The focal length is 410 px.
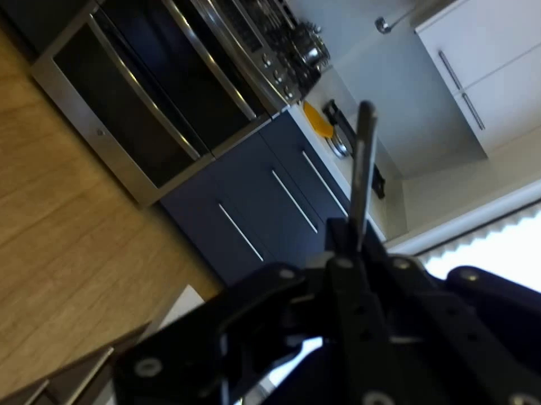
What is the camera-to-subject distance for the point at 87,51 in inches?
68.14

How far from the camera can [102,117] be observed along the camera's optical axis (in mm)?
1851

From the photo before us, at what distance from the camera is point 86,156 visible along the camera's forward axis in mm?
1901

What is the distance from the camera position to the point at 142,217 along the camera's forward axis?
197.2cm

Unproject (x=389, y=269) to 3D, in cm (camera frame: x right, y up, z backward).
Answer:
(3.6, -2.1, -12.6)

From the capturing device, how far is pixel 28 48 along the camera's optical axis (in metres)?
1.886

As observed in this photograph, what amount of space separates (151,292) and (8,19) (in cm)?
139.2

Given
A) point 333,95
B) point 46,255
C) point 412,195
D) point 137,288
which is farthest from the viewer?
point 333,95

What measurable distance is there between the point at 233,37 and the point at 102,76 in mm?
633

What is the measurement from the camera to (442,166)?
6.950 feet

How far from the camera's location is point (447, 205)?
5.707 ft

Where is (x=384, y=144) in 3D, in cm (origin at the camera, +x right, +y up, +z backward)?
(63.1, 32.2, -229.6)

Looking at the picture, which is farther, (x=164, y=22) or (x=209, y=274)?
(x=209, y=274)

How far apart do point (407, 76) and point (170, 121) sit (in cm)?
121.3

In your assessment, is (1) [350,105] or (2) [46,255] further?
(1) [350,105]

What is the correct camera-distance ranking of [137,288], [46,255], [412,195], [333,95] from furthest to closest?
1. [333,95]
2. [412,195]
3. [137,288]
4. [46,255]

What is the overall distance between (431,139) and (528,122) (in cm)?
49.7

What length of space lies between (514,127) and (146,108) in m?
1.597

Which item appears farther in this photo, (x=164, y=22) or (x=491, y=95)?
(x=491, y=95)

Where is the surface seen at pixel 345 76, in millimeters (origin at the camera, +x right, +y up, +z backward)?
(397, 671, -2200)

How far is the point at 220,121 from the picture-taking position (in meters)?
1.701

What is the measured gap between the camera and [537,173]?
1498mm

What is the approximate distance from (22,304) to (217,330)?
1.472 m
